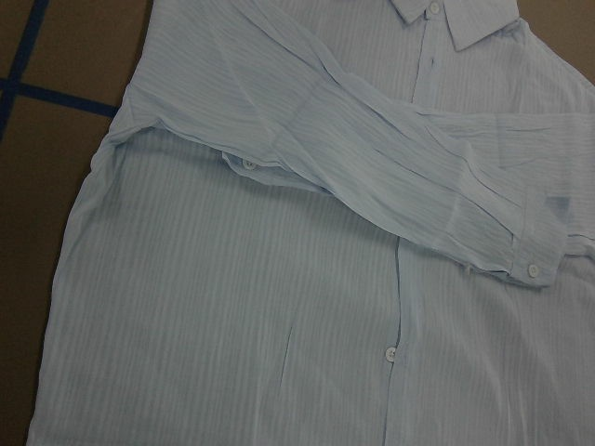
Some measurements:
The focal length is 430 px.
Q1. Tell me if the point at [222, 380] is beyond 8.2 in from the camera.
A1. Yes.

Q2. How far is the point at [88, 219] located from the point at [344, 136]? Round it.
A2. About 9 in.

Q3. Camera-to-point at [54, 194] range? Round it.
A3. That's 12 in.

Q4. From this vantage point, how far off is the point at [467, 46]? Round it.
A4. It's roughly 18 in from the lens.

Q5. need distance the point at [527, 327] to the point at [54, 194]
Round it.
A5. Roughly 17 in.

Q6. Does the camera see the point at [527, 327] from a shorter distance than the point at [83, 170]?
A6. No.

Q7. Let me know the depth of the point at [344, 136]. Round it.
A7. Approximately 15 in.

